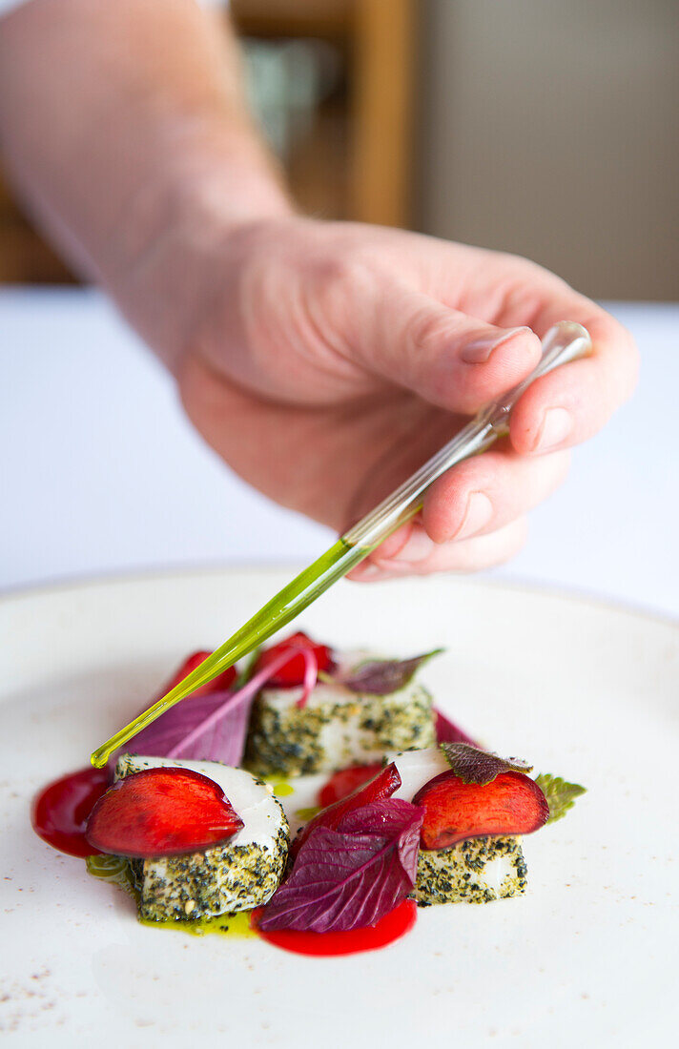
If you measured straight from the green leaf garnish at pixel (381, 674) to the white crusted fish piece at pixel (335, 725) with a ruler, what would you get?
Roughly 1.7 cm in a straight line.
If you measured straight from the spot at pixel (582, 682) to the spot at pixel (398, 846) with a ruler, what would you get?
Roughly 11.1 cm in a straight line.
If you measured straight from the spot at pixel (282, 541) to the spot at pixel (614, 808) with a ruler, what would you get?
Roughly 21.5 cm in a straight line.
Distance of the green leaf garnish at pixel (381, 674) from camera < 31 cm?
No.
Of the two, the spot at pixel (614, 808) and the spot at pixel (582, 682), which is closest to the camera?
The spot at pixel (614, 808) is closest.
How much farther than the spot at pixel (398, 846) is the spot at pixel (282, 541) from the camera?
22.1 cm behind.
